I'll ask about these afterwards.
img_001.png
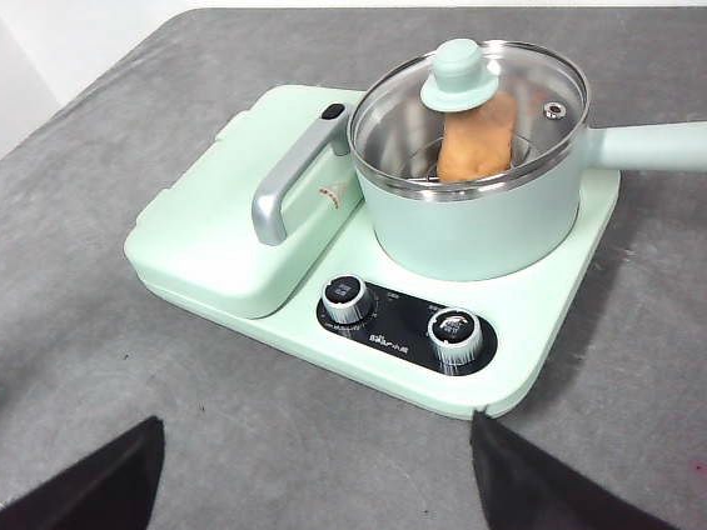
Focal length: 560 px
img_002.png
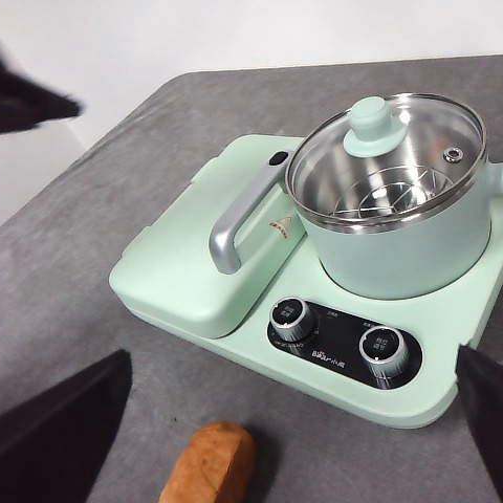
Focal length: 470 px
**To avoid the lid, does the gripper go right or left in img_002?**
left

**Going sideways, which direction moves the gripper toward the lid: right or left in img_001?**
right

